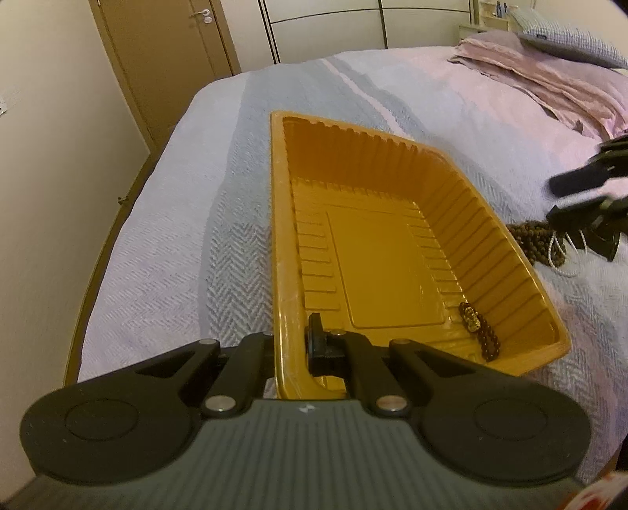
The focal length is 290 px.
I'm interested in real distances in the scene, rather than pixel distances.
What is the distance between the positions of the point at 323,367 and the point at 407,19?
2.62m

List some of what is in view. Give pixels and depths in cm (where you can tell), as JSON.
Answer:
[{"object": "orange tray", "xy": [283, 220], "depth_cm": 16.3}, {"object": "bed", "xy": [165, 251], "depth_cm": 33.1}, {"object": "beaded bracelet", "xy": [480, 332]}]

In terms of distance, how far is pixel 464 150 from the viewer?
415 mm

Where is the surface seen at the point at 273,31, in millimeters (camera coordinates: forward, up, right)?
(1710, 1591, -231)

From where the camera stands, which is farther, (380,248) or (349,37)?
(349,37)

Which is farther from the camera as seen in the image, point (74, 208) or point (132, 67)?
point (132, 67)

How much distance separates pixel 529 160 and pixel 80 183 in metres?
1.85

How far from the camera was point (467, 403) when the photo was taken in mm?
54

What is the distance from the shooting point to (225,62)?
1771 millimetres

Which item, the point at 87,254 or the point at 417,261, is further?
the point at 87,254

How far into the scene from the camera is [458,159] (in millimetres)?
395

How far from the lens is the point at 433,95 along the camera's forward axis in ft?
2.01

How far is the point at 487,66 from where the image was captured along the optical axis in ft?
2.46

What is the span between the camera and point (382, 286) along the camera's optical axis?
0.754 ft

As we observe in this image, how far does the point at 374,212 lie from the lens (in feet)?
0.96

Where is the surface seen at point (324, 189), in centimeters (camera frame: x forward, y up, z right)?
(29.8, 6.1, 2.0)

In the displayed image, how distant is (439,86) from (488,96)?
0.477ft

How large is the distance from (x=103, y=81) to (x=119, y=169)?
0.67m
